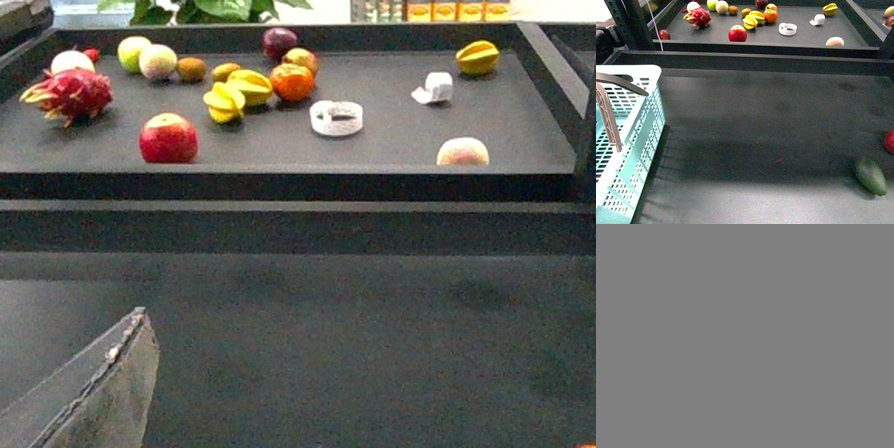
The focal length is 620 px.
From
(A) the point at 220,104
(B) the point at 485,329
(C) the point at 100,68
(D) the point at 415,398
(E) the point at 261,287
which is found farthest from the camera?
(C) the point at 100,68

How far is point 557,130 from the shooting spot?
107.2 centimetres

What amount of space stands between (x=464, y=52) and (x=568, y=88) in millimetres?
286

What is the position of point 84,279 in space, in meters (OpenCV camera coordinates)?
(-0.271, 0.070, 0.815)

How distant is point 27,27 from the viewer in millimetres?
1453

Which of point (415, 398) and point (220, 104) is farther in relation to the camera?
point (220, 104)

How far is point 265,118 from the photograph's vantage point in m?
1.185

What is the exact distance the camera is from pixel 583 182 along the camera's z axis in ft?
2.508

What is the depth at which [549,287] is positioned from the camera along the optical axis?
0.735 meters

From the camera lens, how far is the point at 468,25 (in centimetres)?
142.2

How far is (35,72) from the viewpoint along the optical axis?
4.711ft

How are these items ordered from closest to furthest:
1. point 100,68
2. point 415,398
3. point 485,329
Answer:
point 415,398, point 485,329, point 100,68

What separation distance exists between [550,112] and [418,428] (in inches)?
30.31

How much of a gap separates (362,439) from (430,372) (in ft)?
0.355

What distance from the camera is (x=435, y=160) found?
1.010 metres

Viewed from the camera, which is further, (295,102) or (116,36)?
(116,36)

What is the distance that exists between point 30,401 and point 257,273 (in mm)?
721

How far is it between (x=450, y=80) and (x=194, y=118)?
0.512m

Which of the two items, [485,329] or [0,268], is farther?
[0,268]

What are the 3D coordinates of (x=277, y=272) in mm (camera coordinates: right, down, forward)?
(-24, 60, 798)

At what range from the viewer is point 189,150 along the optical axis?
1.036 metres

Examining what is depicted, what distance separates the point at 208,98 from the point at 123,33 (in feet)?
1.622

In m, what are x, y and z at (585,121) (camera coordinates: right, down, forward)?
(0.359, -0.127, 0.737)
